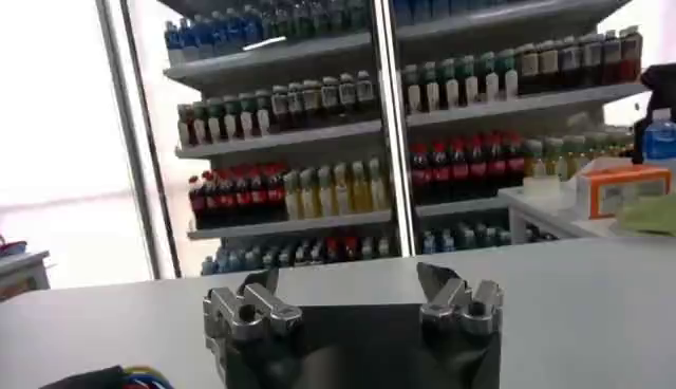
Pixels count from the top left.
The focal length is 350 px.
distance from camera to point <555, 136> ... 1.352 meters
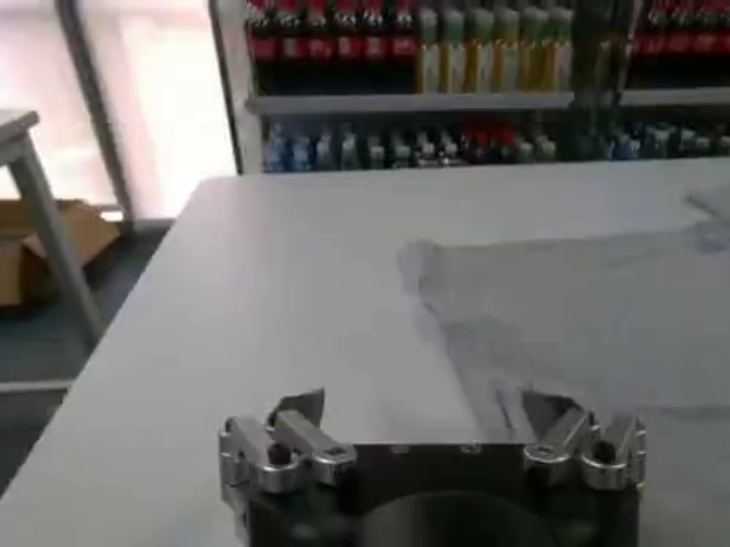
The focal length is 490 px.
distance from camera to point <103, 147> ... 1.952 meters
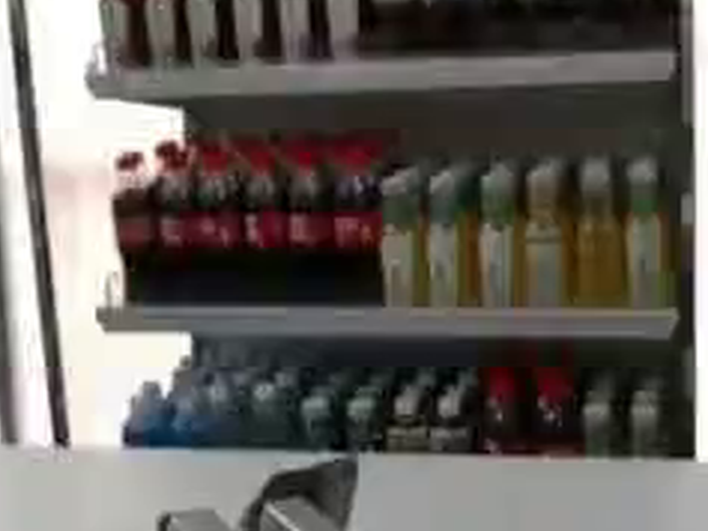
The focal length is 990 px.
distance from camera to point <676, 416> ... 1.391 meters
